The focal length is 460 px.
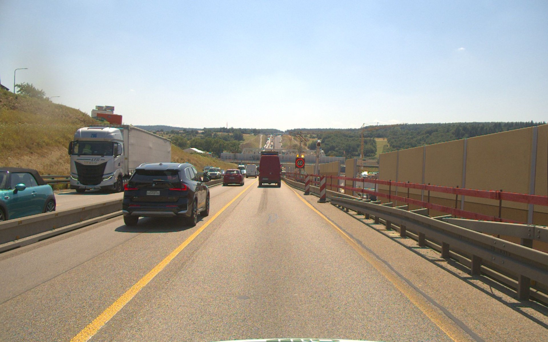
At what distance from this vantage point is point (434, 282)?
20.9ft

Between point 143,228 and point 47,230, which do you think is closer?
point 47,230

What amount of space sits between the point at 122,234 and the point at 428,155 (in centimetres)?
1743

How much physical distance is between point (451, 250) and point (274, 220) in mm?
6101

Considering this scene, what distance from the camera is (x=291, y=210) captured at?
1750 cm

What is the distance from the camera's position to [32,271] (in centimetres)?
678

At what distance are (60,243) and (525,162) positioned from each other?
44.0 ft

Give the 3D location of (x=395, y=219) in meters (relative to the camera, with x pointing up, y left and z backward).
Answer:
(-1.09, -2.63, -10.37)

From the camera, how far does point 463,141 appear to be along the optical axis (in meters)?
19.4

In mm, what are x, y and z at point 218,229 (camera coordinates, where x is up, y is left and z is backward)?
(-1471, 1492, -11527)

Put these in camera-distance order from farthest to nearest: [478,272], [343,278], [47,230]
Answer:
1. [47,230]
2. [478,272]
3. [343,278]

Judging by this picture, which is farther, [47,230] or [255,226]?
[255,226]

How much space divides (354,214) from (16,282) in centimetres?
1172

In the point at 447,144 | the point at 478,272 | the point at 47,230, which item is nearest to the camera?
the point at 478,272

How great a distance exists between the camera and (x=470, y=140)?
61.3 feet

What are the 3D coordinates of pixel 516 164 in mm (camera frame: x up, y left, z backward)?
(129, -7835, -15158)

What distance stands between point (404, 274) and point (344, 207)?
11.7m

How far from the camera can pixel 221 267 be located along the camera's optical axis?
7.14 meters

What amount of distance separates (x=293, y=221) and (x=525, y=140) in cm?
783

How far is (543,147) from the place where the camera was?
13.7 metres

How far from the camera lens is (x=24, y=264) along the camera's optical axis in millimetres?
7277

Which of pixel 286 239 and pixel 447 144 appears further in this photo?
pixel 447 144

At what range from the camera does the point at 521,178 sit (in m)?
14.9
